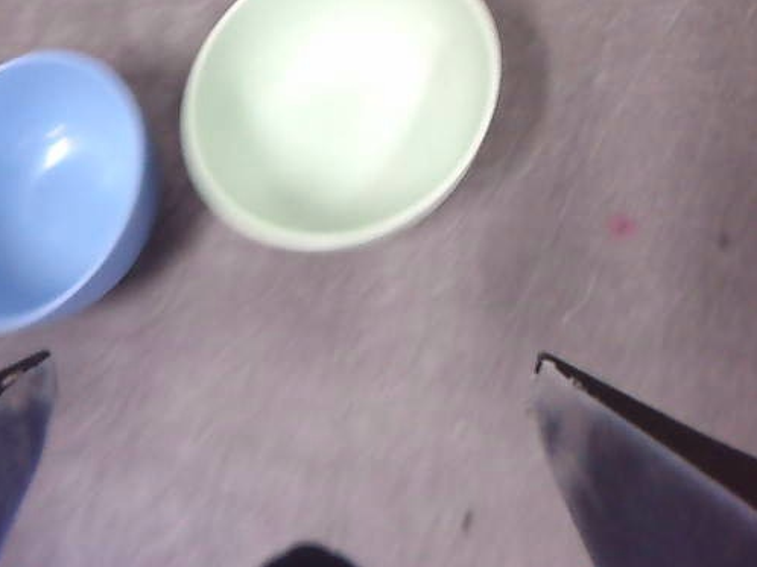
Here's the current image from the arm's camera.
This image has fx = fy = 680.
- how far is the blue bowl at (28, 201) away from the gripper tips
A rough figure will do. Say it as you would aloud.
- Three hundred two millimetres.
